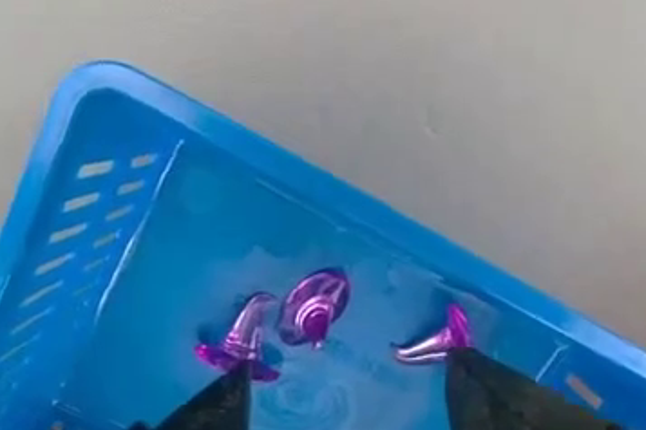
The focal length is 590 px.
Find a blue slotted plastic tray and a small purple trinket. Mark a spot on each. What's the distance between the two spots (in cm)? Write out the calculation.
Blue slotted plastic tray: pixel (176, 215), depth ≈ 15.3 cm
Small purple trinket: pixel (313, 304), depth ≈ 15.8 cm
Offset across the image ≈ 4.3 cm
Depth offset = 15.8 - 15.3 = 0.5 cm
Straight-line distance = √(offset across the image² + depth offset²) = √(4.3² + 0.5²) = 4.3 cm
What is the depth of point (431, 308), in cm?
16.3
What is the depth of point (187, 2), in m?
0.137
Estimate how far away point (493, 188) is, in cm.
15.5
